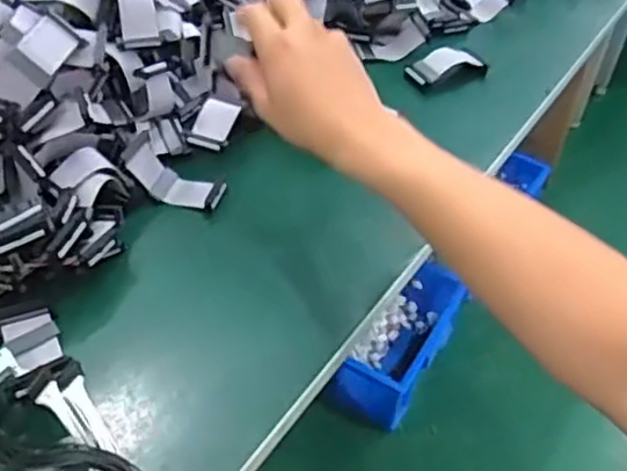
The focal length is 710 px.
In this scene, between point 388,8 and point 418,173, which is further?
point 388,8

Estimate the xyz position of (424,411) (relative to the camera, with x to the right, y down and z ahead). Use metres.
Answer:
(0.204, 0.320, 1.306)

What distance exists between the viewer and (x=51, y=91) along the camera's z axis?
0.576 metres

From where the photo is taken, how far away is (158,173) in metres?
0.630

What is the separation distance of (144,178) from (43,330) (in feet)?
0.538

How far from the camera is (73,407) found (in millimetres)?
429

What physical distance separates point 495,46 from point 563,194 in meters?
1.430

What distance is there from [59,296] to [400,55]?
481 millimetres

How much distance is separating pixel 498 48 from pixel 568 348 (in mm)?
586

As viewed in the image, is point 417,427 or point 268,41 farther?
point 417,427

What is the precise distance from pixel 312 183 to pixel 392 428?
77.6cm

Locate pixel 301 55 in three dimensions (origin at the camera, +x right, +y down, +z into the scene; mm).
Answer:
(-8, -121, 475)

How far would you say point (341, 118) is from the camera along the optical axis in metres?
0.467

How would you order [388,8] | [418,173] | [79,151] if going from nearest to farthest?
[418,173] < [79,151] < [388,8]

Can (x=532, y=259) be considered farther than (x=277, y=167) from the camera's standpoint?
No

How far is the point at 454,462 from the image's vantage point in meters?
1.274

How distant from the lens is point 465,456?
1.272 metres

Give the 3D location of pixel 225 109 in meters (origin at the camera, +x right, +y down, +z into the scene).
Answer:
(-0.081, -0.116, 0.658)

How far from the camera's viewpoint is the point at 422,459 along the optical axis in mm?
1282

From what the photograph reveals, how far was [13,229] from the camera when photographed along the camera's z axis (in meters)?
0.509

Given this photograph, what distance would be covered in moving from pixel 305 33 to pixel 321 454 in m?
0.963

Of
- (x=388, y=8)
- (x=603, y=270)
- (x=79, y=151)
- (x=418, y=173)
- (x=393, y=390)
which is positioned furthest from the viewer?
(x=393, y=390)

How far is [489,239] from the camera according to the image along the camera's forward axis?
431 mm
